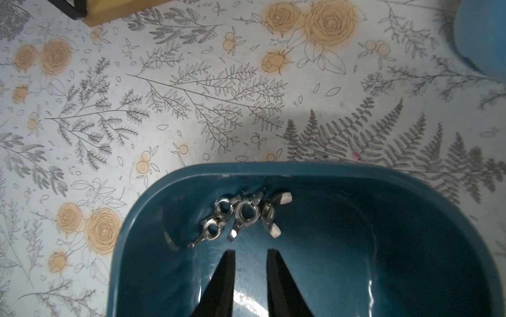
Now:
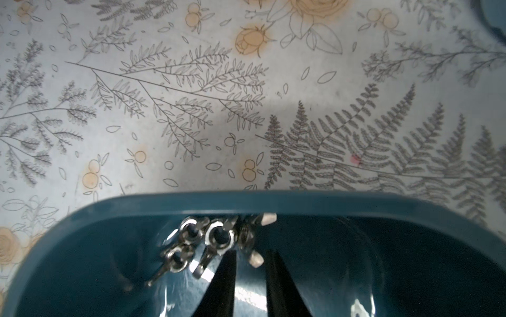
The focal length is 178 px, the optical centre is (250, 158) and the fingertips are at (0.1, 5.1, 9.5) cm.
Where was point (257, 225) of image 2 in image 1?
[277, 204]
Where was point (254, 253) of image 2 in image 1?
[274, 225]
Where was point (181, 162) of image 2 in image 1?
[216, 154]
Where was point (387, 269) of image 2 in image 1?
[378, 240]
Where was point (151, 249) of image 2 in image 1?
[190, 223]
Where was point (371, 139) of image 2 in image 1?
[368, 140]
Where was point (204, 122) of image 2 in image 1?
[235, 123]
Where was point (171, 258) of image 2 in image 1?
[207, 229]
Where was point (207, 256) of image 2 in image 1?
[237, 226]
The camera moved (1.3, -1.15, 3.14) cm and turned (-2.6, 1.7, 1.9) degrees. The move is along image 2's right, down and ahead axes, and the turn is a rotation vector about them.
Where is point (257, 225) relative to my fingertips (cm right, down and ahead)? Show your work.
Match in image 1: (277, 204)
Lens distortion: small
Without the rotation = (277, 204) rotated by (2.6, -1.7, -1.9) degrees = (273, 194)
Parallax in y = 194 − 225 = -31 px
Pixels from centre = 194 − 158 = 36 px
Depth = (focal length × move down − pixels from centre × move ahead) ÷ parallax = (178 × (-1.15) − 36 × 3.14) ÷ (-31) = (-204.7 − 113.04) ÷ (-31) = -317.74 ÷ (-31) = 10.2 cm
Right of the camera ≈ 0.4 cm
Down from the camera ≈ 3.6 cm
Offset = (right, down, depth) − fingertips = (0.4, 3.6, 10.2) − (0.1, 5.1, 9.5) = (0.3, -1.5, 0.7) cm
Between the fingers? maybe
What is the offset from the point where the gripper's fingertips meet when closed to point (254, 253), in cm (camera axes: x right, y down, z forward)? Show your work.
Match in image 1: (274, 225)
Lens distortion: small
Without the rotation = (274, 225) rotated by (2.6, -1.7, -1.9) degrees = (270, 215)
Parallax in y = 215 − 253 = -38 px
Pixels from centre = 215 − 158 = 57 px
Depth = (focal length × move down − pixels from centre × move ahead) ÷ parallax = (178 × (-1.15) − 57 × 3.14) ÷ (-38) = (-204.7 − 178.98) ÷ (-38) = -383.68 ÷ (-38) = 10.1 cm
Right of the camera ≈ 0.3 cm
Down from the camera ≈ 5.0 cm
Offset = (right, down, depth) − fingertips = (0.3, 5.0, 10.1) − (0.1, 5.1, 9.5) = (0.2, -0.1, 0.6) cm
Between the fingers? maybe
